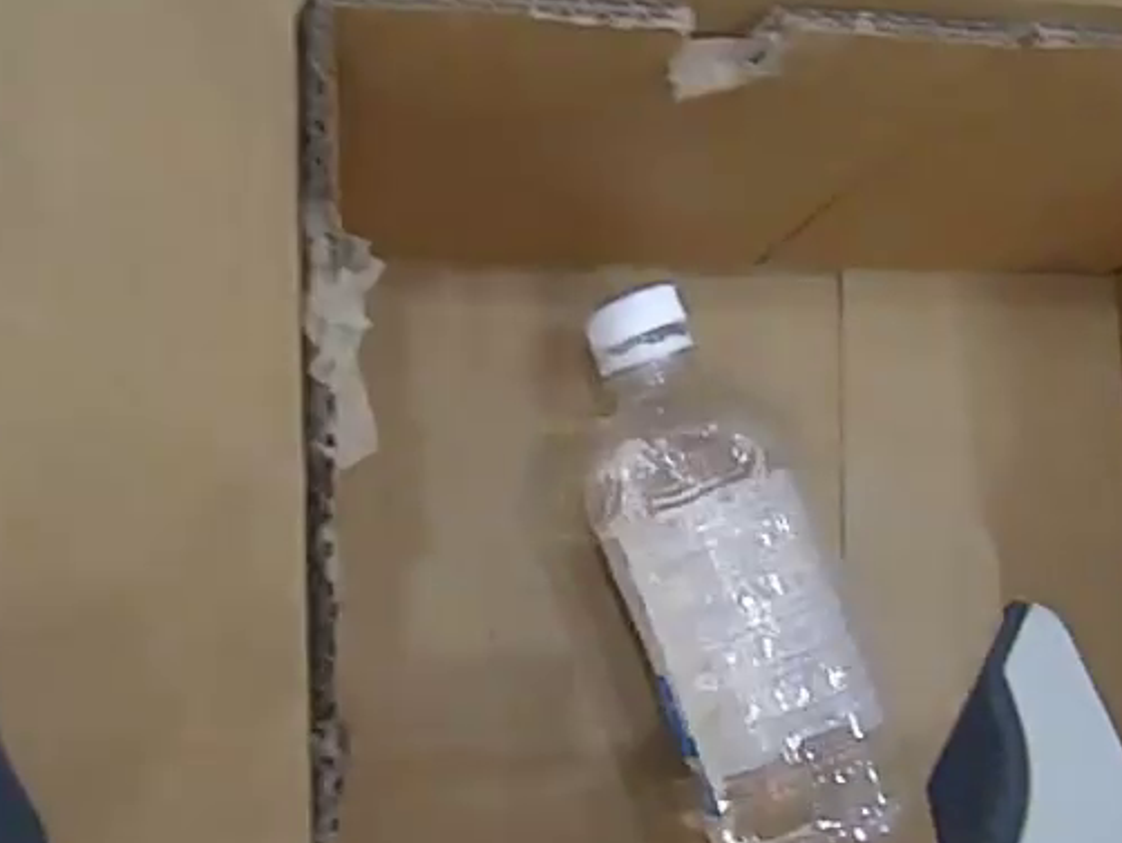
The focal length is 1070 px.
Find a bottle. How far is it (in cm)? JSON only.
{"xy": [716, 553], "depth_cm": 32.9}
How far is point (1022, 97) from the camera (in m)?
0.251
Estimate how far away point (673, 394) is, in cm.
36.3
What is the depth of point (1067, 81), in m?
0.244
